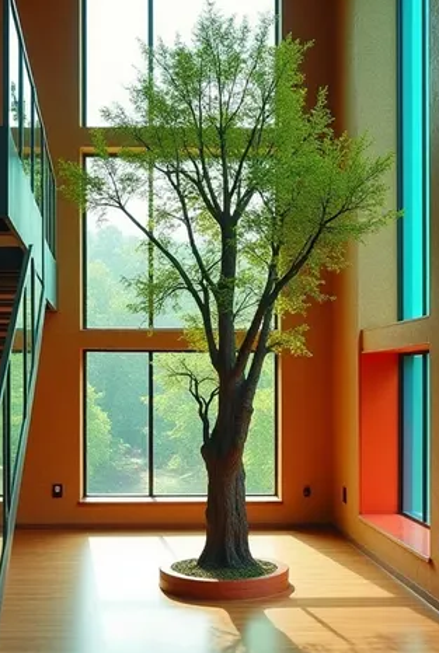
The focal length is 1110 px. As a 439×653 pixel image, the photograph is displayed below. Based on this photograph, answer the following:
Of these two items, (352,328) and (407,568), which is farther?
(352,328)

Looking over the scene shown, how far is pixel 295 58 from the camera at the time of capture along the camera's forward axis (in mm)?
10058

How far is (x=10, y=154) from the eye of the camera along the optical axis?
252 inches

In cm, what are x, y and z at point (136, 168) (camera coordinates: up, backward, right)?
(147, -1030, -77)

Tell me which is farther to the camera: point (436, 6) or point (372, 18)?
point (372, 18)

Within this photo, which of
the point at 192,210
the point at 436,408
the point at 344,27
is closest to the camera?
the point at 436,408

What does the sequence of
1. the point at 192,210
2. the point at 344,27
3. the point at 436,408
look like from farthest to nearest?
the point at 344,27
the point at 192,210
the point at 436,408

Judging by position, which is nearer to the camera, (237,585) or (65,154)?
(237,585)

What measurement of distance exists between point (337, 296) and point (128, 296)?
2521 mm

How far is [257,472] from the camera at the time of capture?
44.6 feet

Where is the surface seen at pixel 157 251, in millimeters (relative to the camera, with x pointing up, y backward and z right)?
(883, -13076, -726)

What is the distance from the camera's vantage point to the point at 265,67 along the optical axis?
1005 cm

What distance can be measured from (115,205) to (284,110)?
178 centimetres

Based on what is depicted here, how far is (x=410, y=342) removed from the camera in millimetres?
9911

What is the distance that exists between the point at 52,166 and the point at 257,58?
361 cm

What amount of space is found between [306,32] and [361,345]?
4.25 meters

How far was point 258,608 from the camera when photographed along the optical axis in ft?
29.4

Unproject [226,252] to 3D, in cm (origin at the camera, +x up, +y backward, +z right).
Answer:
(67, -1017, 6)

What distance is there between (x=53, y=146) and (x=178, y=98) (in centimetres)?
375

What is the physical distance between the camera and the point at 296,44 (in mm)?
10140

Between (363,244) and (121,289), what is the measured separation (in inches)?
133

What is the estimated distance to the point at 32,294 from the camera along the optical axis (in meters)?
8.59

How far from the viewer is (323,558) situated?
11.2 m
